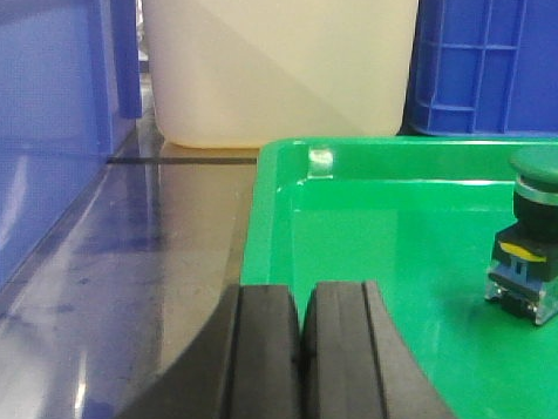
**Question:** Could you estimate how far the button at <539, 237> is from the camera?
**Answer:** 25.5 cm.

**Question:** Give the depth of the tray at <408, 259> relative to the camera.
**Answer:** 32.5 cm.

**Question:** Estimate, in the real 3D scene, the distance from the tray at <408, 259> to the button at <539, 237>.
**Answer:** 8.4 cm.

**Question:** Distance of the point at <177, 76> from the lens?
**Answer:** 46.9 cm.

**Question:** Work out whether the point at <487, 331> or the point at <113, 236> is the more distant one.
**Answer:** The point at <113, 236>.

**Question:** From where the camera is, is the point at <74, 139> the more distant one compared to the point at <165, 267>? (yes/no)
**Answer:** Yes.

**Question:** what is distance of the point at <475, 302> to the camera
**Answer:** 28.6 cm.

